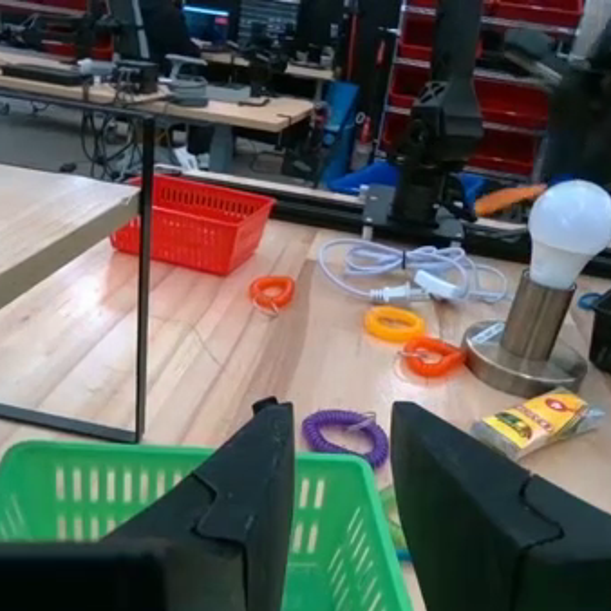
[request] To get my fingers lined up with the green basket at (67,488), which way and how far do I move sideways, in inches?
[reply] left 4.2 inches
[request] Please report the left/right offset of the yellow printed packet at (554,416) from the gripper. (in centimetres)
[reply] right 16.4 centimetres
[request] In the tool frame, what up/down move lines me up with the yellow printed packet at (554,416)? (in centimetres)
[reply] down 13.1 centimetres
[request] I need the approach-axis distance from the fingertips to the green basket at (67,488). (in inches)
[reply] 4.6 inches
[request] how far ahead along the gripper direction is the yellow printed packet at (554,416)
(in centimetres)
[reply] 25.1 centimetres
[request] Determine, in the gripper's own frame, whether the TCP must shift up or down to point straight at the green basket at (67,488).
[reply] down
